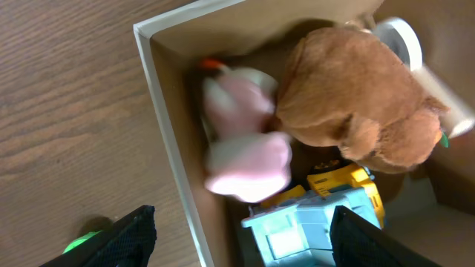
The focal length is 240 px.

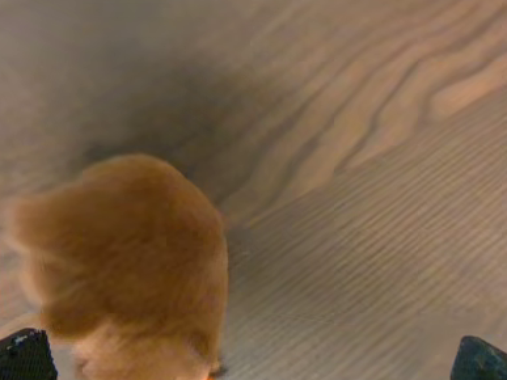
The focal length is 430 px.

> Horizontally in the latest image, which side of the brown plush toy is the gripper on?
right
